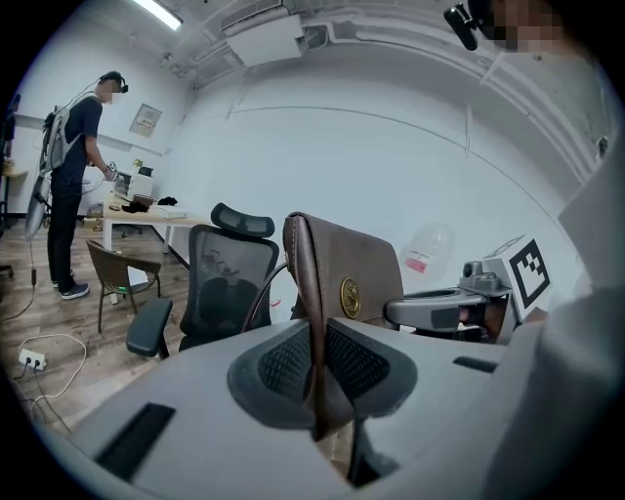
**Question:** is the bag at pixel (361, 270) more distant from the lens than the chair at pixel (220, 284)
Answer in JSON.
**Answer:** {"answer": false}

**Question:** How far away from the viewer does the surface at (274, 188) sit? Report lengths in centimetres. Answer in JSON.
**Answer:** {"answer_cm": 117.8}

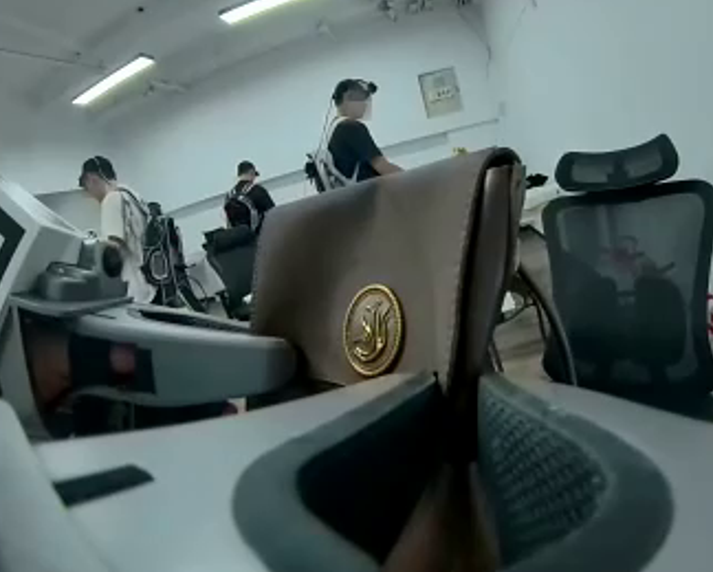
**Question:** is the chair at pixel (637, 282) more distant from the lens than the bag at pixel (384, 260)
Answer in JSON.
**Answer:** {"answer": true}

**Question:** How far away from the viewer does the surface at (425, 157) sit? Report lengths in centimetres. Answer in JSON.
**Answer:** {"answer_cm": 352.5}

